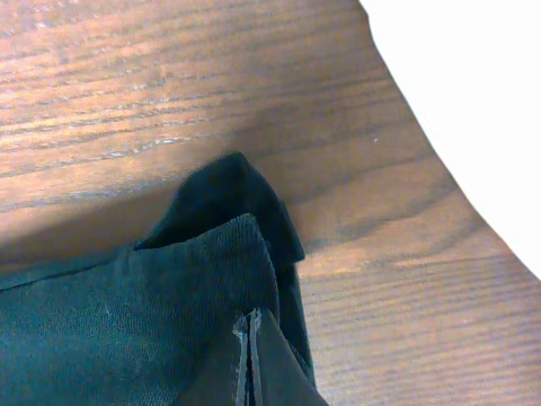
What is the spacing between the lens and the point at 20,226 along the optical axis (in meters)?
0.17

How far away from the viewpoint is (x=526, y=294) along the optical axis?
180 millimetres

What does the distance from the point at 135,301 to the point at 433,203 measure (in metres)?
0.14

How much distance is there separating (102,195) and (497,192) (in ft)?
0.61

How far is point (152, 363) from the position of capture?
16.3cm

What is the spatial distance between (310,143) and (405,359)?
0.11m

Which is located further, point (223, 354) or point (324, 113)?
point (324, 113)

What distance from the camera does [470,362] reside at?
178 millimetres

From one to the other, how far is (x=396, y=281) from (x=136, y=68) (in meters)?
0.16

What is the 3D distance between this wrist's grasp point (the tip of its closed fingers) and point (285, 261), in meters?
0.08

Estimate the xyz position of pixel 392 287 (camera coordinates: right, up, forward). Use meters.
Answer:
(0.057, -0.040, 0.176)

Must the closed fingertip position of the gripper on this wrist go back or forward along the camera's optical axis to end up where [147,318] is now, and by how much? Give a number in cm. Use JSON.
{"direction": "forward", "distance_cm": 6.7}

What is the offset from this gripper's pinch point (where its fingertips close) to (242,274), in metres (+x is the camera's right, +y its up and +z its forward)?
(-0.006, 0.003, 0.067)

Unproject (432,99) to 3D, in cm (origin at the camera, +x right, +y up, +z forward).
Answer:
(7.5, 4.8, 17.5)

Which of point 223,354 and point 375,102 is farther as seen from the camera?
point 375,102

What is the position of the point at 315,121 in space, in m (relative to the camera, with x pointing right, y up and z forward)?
(0.021, 0.039, 0.174)

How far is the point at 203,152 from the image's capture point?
0.17m

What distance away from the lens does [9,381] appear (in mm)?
163

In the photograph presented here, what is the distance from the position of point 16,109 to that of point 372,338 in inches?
7.95

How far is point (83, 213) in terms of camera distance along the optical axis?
168 mm

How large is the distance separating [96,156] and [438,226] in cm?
16.6

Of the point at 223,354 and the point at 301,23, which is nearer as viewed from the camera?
the point at 223,354

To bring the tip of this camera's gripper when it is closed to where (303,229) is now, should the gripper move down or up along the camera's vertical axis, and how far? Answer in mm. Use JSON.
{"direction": "up", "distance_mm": 22}

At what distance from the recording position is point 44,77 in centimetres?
16.7

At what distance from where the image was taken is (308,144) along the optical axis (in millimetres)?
174
